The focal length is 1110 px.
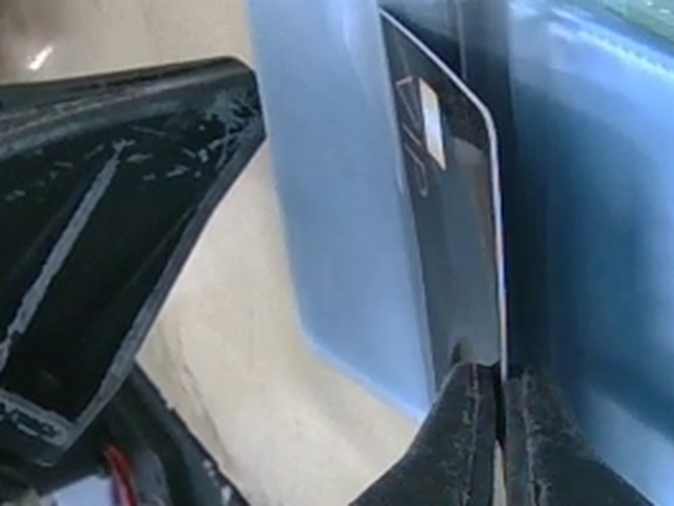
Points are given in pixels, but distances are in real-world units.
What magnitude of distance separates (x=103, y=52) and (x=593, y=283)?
0.24 meters

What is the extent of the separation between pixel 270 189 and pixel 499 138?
0.396ft

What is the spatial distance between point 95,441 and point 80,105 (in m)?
0.32

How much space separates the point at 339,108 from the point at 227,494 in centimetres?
24.7

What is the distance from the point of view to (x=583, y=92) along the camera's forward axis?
0.14 meters

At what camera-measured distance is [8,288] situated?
0.709 ft

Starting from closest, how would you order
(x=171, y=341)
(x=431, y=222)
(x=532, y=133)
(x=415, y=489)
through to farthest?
(x=415, y=489) < (x=532, y=133) < (x=431, y=222) < (x=171, y=341)

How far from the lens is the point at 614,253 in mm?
139

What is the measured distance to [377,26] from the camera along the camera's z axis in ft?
0.58

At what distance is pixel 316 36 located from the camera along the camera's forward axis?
0.627 feet

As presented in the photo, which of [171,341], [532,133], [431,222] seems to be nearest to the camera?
[532,133]

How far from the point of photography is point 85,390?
22.8cm

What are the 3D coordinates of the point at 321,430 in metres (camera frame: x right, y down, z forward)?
(-0.003, 0.048, 0.301)

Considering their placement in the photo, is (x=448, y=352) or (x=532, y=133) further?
(x=448, y=352)

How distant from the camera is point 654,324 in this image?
0.14 m

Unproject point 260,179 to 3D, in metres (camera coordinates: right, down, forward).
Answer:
(-0.017, -0.018, 0.272)

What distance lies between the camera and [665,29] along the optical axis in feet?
0.41

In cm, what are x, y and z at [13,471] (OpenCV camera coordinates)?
(-6.0, 4.2, 22.0)

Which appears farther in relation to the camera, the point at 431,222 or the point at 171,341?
the point at 171,341

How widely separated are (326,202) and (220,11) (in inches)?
2.76

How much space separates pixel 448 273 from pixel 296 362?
13.0 cm

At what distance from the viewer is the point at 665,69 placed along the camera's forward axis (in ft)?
0.40

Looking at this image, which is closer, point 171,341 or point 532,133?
point 532,133
